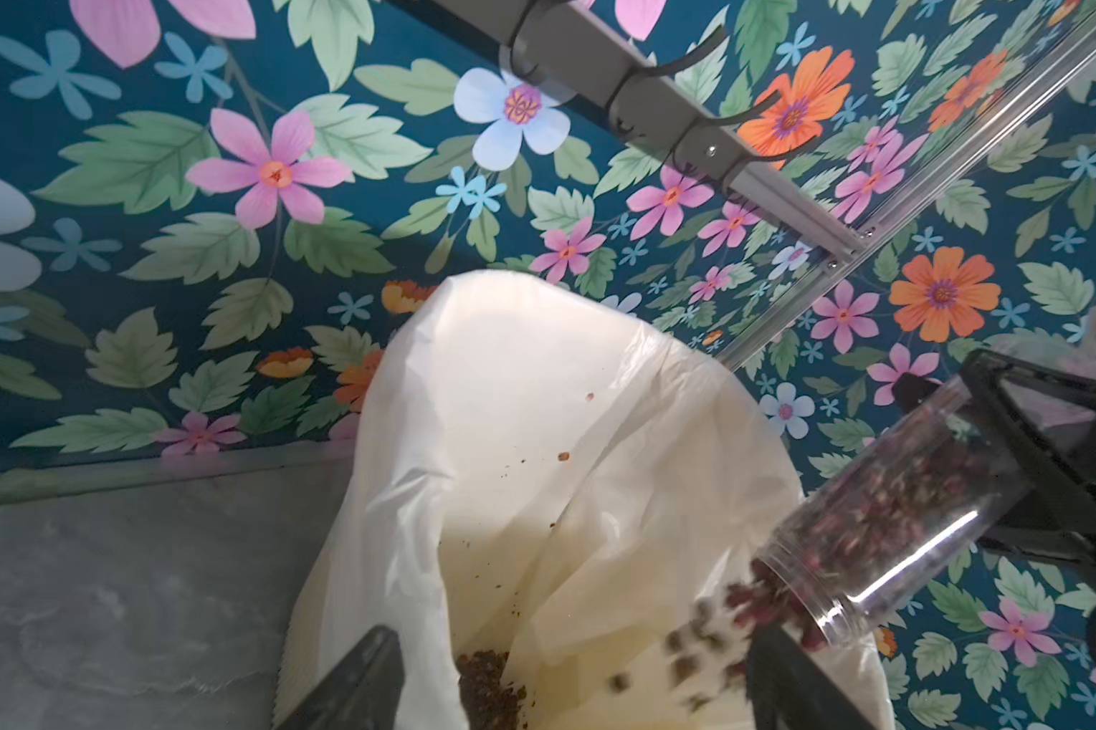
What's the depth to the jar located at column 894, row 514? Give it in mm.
210 mm.
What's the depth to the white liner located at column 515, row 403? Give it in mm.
297 mm.
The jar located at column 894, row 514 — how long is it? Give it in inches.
4.2 in.
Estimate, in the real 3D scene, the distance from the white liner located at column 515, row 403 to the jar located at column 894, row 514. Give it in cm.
20.3 cm.
